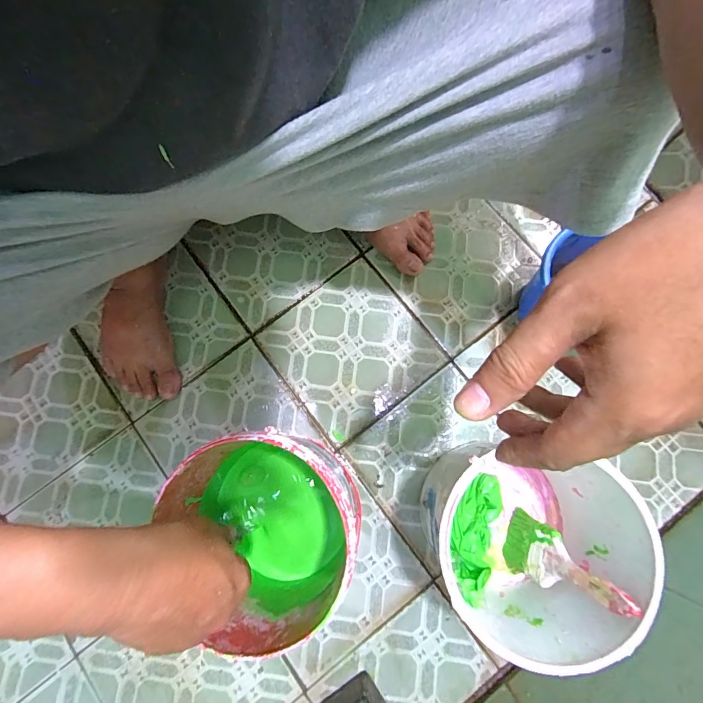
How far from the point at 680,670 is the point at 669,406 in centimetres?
38.5

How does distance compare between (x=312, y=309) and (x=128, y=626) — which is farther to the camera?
(x=312, y=309)

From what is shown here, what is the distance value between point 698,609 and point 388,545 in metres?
0.32

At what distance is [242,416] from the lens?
0.56 meters

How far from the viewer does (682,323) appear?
12.6 cm

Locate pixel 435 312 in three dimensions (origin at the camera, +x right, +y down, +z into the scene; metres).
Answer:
(0.124, -0.057, 0.581)

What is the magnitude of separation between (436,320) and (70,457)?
54.9 cm

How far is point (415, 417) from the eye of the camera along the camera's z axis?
1.808ft

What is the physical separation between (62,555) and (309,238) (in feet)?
1.62

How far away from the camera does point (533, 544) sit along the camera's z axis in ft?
1.51

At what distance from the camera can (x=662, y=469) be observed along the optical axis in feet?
1.73

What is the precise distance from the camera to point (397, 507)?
20.72 inches

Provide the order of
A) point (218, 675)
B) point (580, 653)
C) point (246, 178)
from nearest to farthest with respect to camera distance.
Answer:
point (246, 178)
point (580, 653)
point (218, 675)

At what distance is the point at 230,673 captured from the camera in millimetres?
495

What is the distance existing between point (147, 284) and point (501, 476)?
54.3cm

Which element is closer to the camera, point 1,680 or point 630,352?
point 630,352

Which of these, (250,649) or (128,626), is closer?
(128,626)

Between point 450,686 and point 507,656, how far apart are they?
0.23m

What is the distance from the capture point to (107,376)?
570 millimetres

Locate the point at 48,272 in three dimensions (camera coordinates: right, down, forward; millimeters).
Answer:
(-217, -57, 284)

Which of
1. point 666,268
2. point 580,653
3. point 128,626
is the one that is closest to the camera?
point 666,268

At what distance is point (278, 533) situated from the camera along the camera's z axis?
0.51 meters

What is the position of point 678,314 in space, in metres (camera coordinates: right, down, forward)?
(0.104, -0.012, 0.126)
